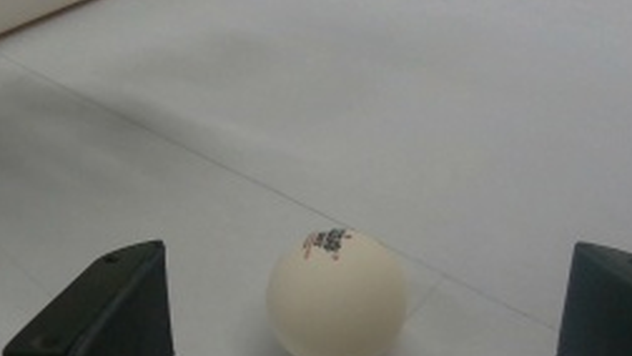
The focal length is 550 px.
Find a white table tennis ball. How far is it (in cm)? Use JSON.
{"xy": [337, 284], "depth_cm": 13.9}
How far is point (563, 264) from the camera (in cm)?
18.5
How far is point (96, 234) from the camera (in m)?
0.22
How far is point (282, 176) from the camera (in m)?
0.24
